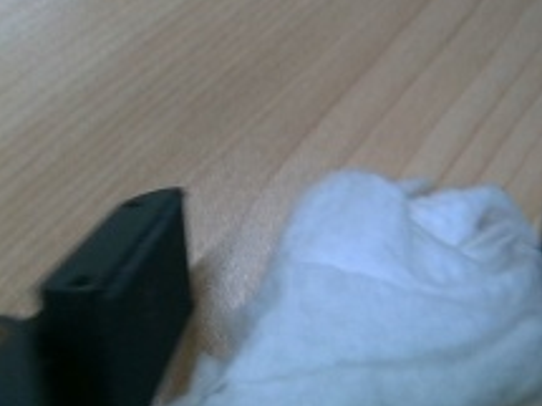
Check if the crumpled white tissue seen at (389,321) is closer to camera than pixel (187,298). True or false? true
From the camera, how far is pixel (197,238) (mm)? about 117 millimetres
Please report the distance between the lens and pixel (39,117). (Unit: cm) about 13.4 centimetres
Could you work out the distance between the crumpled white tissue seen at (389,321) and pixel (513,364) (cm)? about 1.7 centimetres
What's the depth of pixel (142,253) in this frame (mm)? about 79 millimetres
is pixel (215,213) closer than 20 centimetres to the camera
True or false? true
